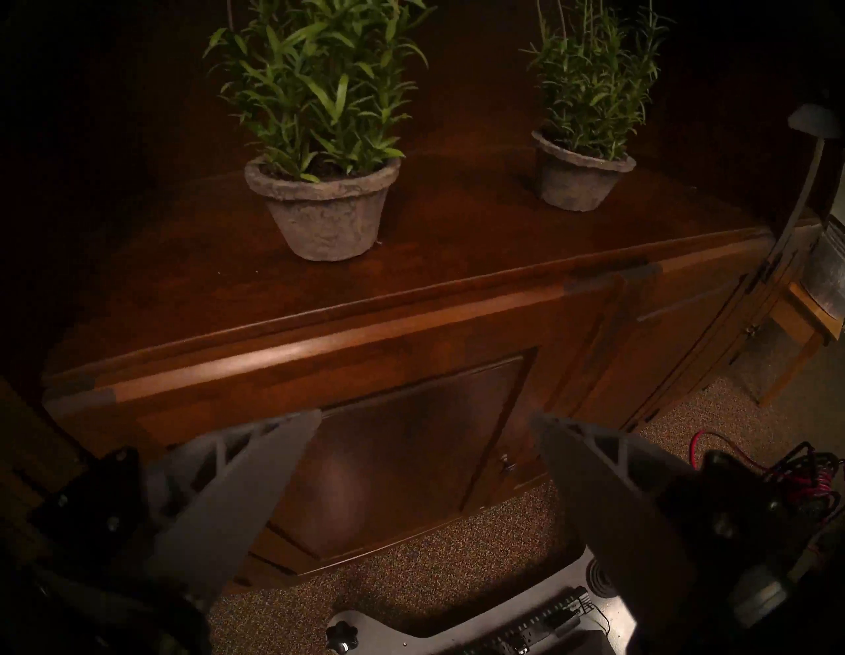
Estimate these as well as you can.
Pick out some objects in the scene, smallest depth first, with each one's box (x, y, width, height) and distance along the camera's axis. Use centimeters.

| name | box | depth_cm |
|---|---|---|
| potted green plant | [205, 0, 228, 261] | 14.0 |
| potted green plant | [526, 0, 141, 211] | 21.1 |
| wooden cabinet | [553, 237, 221, 192] | 32.2 |
| wooden cabinet | [269, 355, 258, 209] | 33.2 |

